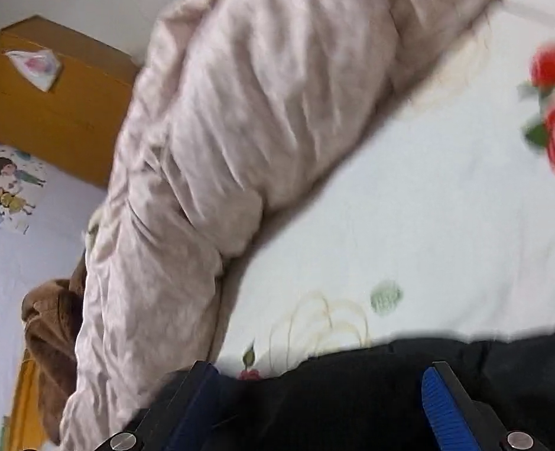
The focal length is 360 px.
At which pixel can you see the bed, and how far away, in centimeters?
(439, 204), 31.7 centimeters

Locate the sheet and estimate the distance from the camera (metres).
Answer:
(498, 263), 0.240 metres

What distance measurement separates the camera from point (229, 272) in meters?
0.678

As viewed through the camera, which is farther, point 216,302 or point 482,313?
point 216,302

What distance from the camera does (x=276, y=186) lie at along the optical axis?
51.2 cm

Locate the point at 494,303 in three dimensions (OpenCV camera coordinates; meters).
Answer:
(0.161, 0.055, 0.232)

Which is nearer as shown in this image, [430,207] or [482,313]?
[482,313]

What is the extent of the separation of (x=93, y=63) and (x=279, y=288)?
7.372ft

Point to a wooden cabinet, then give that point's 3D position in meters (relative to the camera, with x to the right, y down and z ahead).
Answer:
(48, 103), at (-1.547, -0.863, 2.002)

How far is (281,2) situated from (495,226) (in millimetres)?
352

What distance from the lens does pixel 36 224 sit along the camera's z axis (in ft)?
6.366

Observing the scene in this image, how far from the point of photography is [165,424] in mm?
78

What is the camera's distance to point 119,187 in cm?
69.2

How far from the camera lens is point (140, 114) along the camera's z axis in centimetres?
68.0

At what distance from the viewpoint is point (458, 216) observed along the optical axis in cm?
29.2

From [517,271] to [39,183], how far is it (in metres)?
2.696

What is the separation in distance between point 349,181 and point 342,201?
0.030 meters

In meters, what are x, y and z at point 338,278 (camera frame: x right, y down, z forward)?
(0.068, 0.059, 0.400)

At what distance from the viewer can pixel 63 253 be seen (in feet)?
6.413

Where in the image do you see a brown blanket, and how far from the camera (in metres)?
(48, 345), 0.755 metres

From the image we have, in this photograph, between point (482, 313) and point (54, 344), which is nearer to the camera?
point (482, 313)
